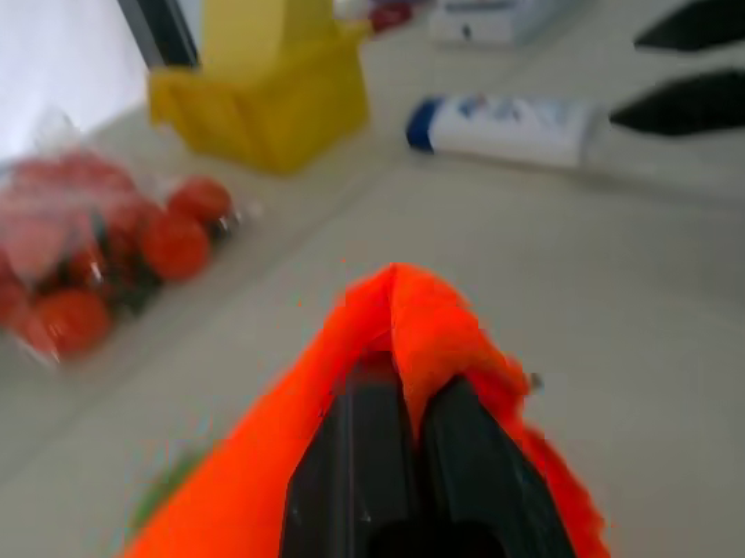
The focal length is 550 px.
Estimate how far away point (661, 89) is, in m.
0.224
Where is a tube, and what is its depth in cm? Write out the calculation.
Pixel: (512, 129)
Edge pixels: (498, 159), (505, 97)
Size in pixels = √((505 - 498)² + (159 - 97)²) = 62 px
True size ≈ 4.0 cm
Depth = focal length · true size / size in pixels = 550 · 4.0 / 62 = 35.5 cm
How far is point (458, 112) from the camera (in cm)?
35.7
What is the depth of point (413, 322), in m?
0.082
